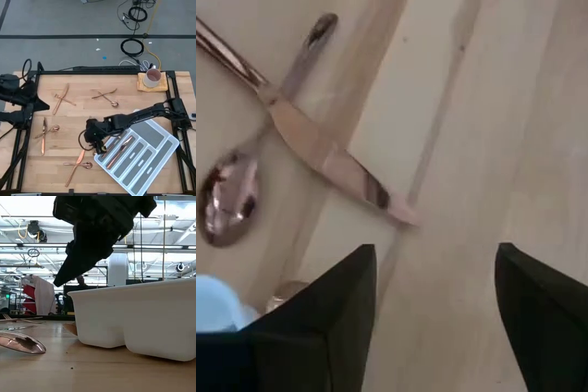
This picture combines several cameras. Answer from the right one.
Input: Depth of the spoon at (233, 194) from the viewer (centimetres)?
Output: About 19.3 centimetres
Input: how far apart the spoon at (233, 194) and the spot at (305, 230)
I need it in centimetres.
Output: About 4.5 centimetres
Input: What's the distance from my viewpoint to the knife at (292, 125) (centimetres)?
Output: About 20.8 centimetres
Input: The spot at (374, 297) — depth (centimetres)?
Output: About 10.2 centimetres
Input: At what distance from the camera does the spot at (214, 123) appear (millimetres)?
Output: About 211 millimetres
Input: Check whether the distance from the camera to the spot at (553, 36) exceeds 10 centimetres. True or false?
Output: True
